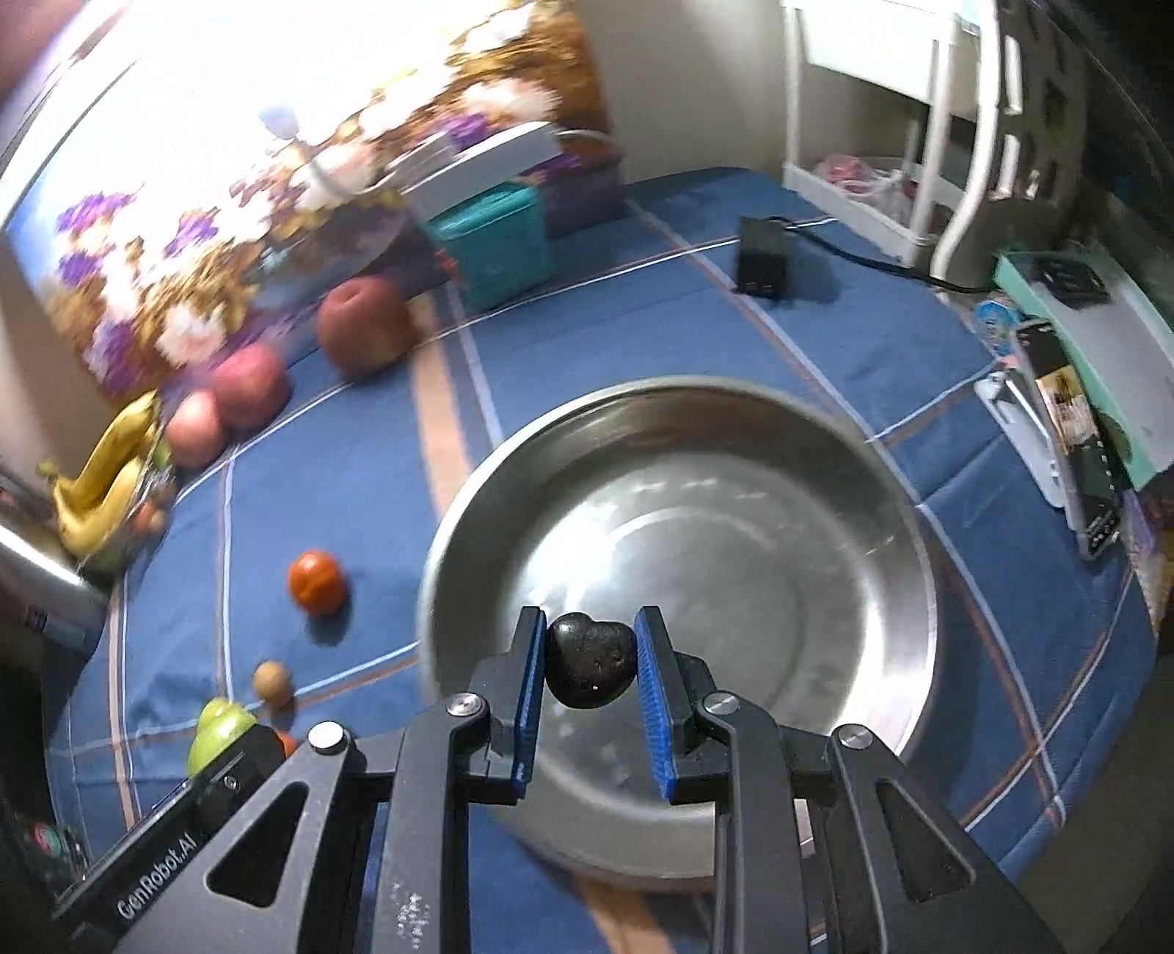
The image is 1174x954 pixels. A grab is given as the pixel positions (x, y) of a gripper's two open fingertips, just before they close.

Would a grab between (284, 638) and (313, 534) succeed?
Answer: No

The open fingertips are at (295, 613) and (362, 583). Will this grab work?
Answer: Yes

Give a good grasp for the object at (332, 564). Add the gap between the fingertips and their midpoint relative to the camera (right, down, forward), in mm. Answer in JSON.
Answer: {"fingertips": [[307, 633], [346, 545]], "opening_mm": 58, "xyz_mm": [-151, 49, 230]}

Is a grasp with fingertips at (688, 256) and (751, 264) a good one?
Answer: No

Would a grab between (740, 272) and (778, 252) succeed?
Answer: No

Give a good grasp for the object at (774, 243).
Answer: [[723, 261], [797, 273]]

